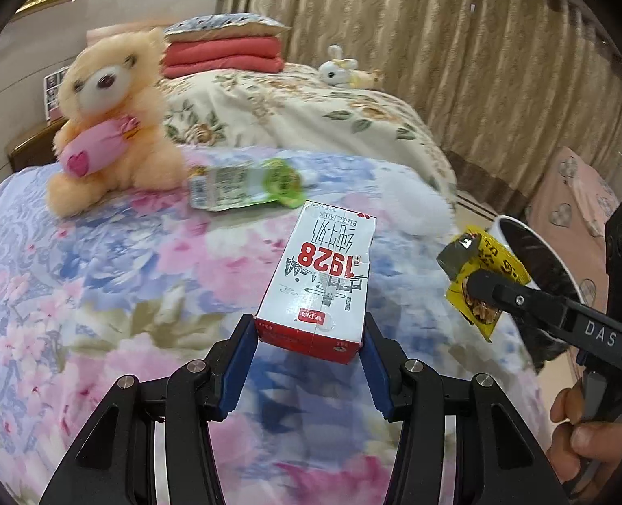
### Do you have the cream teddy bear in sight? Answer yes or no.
Yes.

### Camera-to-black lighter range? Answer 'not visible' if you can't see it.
not visible

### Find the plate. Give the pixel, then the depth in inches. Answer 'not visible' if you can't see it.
not visible

